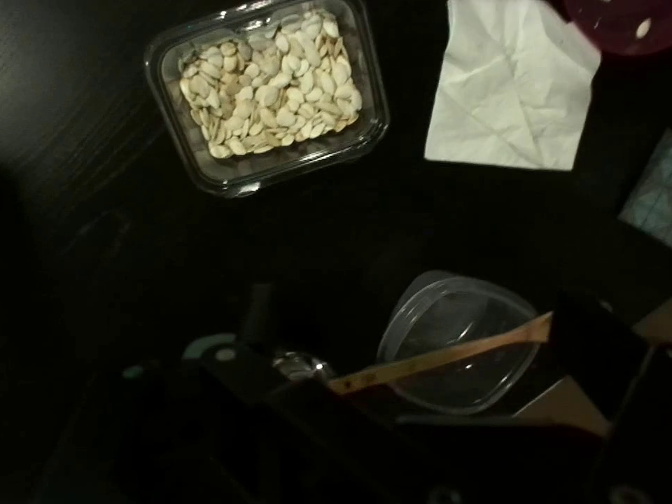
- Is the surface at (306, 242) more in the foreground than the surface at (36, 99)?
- no
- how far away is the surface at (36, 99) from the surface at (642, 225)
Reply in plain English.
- roughly 0.616 m
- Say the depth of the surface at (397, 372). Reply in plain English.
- Roughly 0.527 m.
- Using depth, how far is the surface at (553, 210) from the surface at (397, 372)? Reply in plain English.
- ~0.256 m
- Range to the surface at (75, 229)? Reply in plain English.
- 0.510 m, roughly.
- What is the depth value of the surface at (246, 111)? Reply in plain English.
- I'd say 0.460 m.
